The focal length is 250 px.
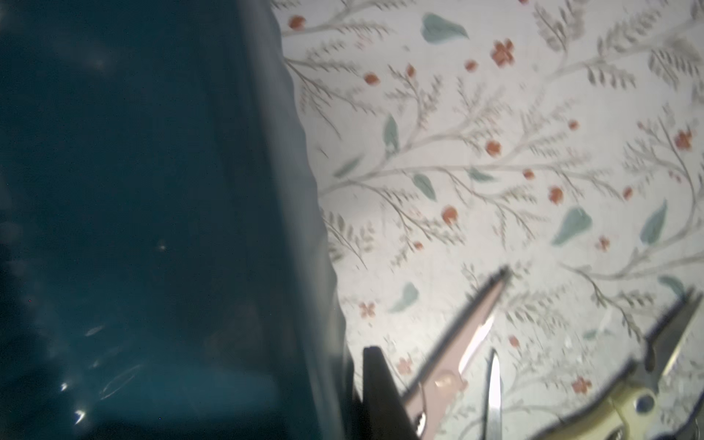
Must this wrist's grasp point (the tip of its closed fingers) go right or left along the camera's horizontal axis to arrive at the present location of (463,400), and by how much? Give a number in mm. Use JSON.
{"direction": "right", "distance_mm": 84}

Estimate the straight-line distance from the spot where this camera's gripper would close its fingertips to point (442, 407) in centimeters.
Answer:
14.0

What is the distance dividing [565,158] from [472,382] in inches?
6.59

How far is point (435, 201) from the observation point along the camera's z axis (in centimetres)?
17.6

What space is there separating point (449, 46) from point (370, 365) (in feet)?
0.621

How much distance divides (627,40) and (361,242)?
226mm

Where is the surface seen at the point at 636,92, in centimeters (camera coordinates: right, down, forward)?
(20.0, -8.3, 17.2)

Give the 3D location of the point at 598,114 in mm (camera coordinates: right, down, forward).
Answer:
(174, -69, 173)

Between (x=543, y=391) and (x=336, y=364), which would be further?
(x=543, y=391)

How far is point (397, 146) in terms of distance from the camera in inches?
6.82

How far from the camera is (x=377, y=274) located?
0.587ft

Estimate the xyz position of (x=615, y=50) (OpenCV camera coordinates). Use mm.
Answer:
(183, -109, 170)

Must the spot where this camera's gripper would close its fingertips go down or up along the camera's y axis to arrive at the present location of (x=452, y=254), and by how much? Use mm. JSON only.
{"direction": "up", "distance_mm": 26}

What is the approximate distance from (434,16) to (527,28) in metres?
0.065

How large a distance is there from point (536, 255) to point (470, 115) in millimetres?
106

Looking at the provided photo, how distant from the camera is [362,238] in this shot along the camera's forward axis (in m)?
0.177

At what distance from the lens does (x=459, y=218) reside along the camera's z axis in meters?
0.177

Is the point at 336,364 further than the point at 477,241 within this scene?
No

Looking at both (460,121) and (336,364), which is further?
(460,121)

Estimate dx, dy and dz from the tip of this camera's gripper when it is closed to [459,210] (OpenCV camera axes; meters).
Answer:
(0.077, -0.056, 0.081)

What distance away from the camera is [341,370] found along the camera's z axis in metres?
0.089

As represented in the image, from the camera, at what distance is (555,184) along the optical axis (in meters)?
0.176

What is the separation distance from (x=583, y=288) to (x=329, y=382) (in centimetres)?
20.6

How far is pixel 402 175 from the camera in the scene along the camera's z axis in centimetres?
17.4

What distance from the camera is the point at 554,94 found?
6.76 inches
